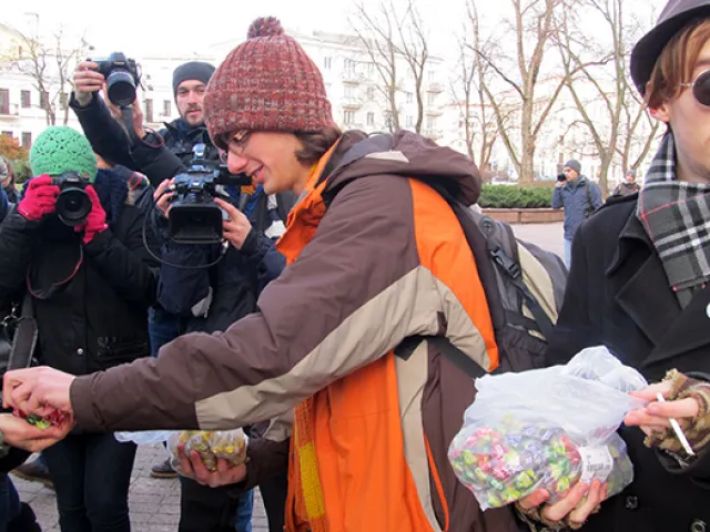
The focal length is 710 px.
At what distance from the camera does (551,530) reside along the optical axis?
1.59 metres

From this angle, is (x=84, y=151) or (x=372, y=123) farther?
(x=372, y=123)

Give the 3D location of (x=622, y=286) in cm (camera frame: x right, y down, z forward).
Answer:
(66, 5, 172)

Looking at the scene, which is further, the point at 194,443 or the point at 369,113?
the point at 369,113

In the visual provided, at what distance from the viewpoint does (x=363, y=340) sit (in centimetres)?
168

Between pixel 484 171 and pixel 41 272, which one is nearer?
pixel 41 272

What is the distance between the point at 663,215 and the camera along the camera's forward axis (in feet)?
5.40

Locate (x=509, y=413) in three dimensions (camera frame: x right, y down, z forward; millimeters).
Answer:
(310, 297, 1417)

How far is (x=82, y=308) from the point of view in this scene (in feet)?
11.0

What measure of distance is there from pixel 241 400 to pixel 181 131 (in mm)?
2908

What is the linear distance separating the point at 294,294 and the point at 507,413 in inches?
22.1

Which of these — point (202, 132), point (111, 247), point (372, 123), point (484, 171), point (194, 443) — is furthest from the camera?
point (372, 123)

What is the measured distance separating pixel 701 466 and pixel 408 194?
0.91m

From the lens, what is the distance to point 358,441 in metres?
1.77

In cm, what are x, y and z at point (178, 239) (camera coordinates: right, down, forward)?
(-76, -11, 308)

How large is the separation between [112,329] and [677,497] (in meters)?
2.62

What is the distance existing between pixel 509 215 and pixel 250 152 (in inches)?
985

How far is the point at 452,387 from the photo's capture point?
173 centimetres

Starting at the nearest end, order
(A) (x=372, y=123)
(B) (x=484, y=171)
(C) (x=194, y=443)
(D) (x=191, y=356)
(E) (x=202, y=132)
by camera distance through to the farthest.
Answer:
1. (D) (x=191, y=356)
2. (C) (x=194, y=443)
3. (E) (x=202, y=132)
4. (B) (x=484, y=171)
5. (A) (x=372, y=123)

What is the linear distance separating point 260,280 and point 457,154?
63.7 inches

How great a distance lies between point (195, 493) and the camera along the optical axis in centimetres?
265

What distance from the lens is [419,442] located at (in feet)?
5.65

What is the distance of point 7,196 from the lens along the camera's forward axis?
469cm
